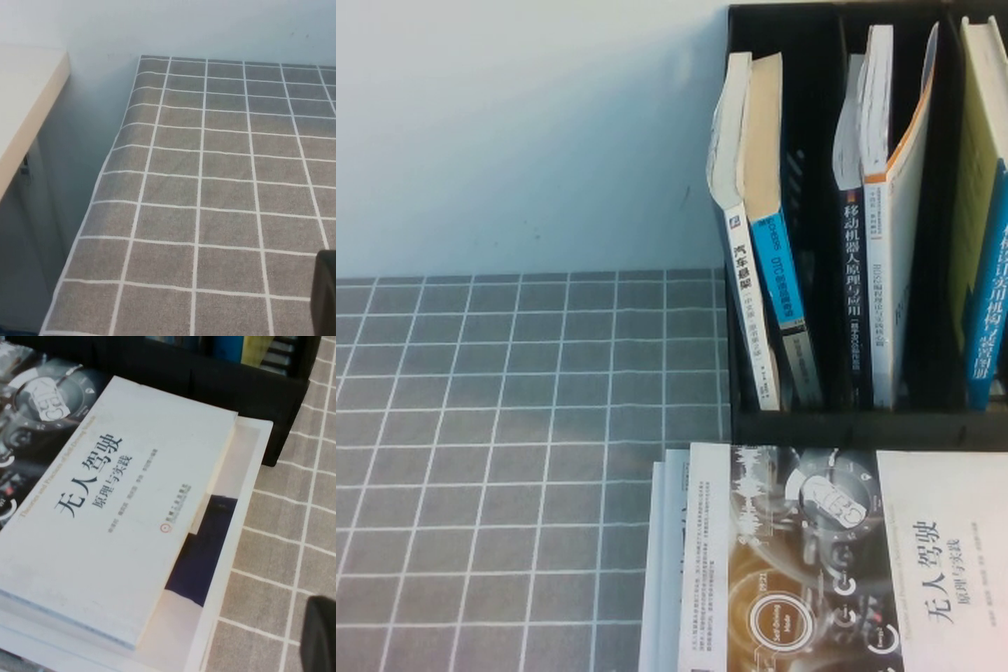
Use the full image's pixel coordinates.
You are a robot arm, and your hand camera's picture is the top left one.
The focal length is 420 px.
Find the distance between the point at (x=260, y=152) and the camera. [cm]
Roughly 42 centimeters
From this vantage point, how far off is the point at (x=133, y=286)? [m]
Roughly 0.30 meters
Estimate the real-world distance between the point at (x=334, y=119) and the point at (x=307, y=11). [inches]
Roughly 6 inches
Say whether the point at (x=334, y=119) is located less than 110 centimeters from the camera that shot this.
Yes
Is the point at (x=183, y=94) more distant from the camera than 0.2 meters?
Yes
